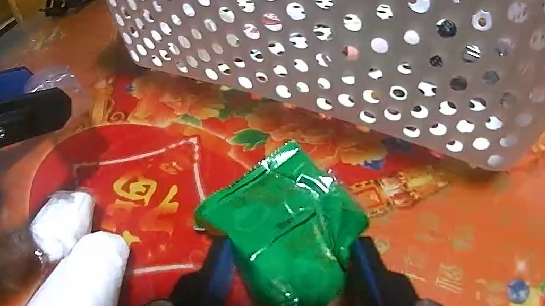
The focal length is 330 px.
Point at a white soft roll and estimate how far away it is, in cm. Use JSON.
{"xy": [78, 264], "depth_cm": 10.2}
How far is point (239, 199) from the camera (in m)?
0.124
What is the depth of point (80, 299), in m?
0.092
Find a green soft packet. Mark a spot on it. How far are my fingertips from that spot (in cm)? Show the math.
Where the fingertips would meet: at (294, 251), depth: about 12.9 cm
Green soft packet: at (291, 238), depth: about 11.1 cm
Ahead = object depth - fingertip depth = 11.1 - 12.9 = -1.8 cm
Right of the fingertips: about -0.1 cm
Down from the fingertips: about -1.0 cm
Total distance = sqrt(ahead^2 + right^2 + down^2) = sqrt((-1.8)^2 + (-0.1)^2 + (-1.0)^2) = 2.1 cm
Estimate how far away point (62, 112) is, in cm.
11.5
